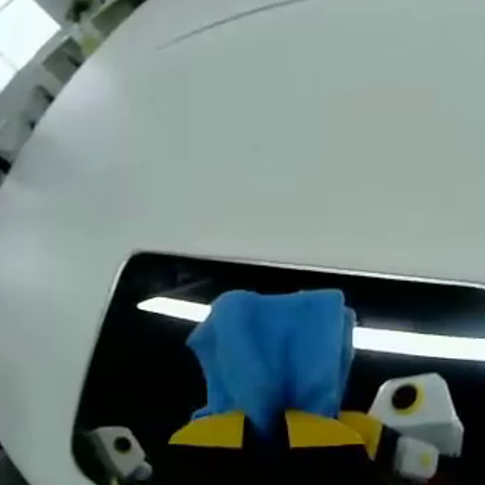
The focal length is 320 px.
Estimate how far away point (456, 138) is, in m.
0.144
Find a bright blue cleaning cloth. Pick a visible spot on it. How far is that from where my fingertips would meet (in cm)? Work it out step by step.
Where the fingertips would meet: pixel (275, 397), depth ~ 12.8 cm
Bright blue cleaning cloth: pixel (273, 353), depth ~ 11.4 cm
Ahead = object depth - fingertip depth = 11.4 - 12.8 = -1.4 cm
Right of the fingertips ~ -0.2 cm
Down from the fingertips ~ -2.4 cm
Straight-line distance = sqrt(ahead**2 + right**2 + down**2) = sqrt((-1.4)**2 + (-0.2)**2 + (-2.4)**2) = 2.8 cm
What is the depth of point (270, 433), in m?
0.096
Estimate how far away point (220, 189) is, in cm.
20.8
